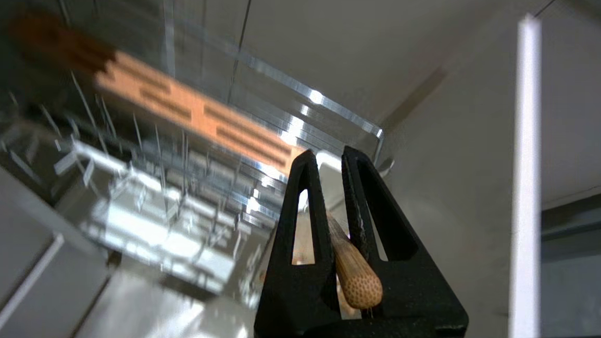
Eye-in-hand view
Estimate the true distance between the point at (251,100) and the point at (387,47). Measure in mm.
about 292 mm
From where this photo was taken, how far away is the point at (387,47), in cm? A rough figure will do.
about 48 cm
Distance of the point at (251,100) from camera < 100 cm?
yes
